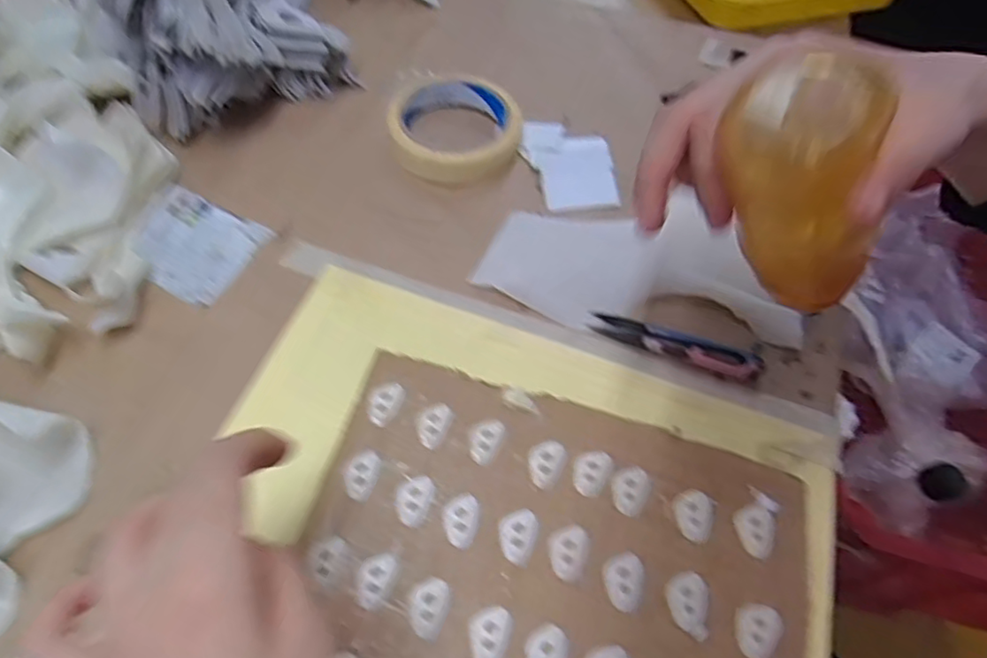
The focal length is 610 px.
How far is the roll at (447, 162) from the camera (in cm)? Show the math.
Edge pixels: (386, 125), (523, 125)
True size ≈ 10.4 cm
Size in pixels = 523 − 386 = 137 px
Distance = focal length × true size / size in pixels = 610 × 10.4 / 137 = 46.3 cm
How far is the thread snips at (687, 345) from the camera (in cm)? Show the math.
Edge pixels: (593, 323), (760, 372)
True size ≈ 10.5 cm
Size in pixels = √((760 − 593)² + (372 − 323)²) = 174 px
Distance = focal length × true size / size in pixels = 610 × 10.5 / 174 = 36.8 cm
